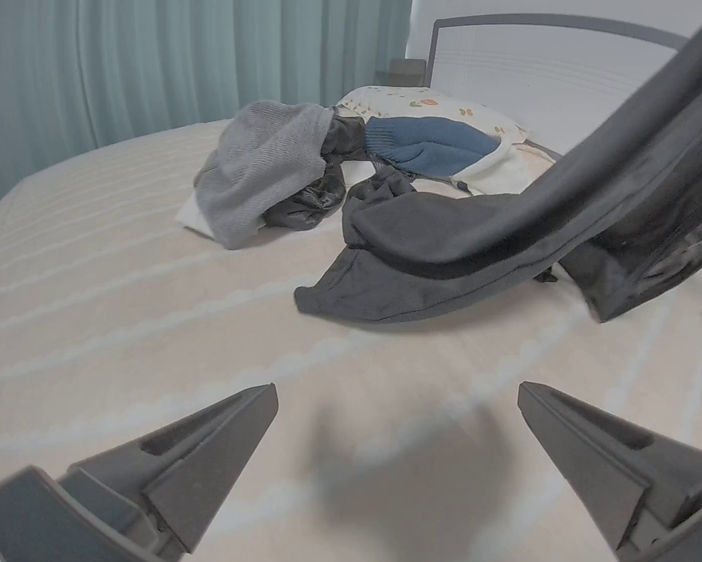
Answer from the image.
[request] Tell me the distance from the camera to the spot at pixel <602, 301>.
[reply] 18.4 centimetres.
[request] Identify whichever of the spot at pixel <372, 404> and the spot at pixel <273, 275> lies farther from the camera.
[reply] The spot at pixel <273, 275>.
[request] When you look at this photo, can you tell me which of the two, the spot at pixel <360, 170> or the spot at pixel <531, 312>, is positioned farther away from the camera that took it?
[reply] The spot at pixel <360, 170>.
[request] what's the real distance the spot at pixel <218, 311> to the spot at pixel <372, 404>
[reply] 14.5 centimetres.
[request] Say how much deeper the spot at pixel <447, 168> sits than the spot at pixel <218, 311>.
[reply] 16.1 centimetres.
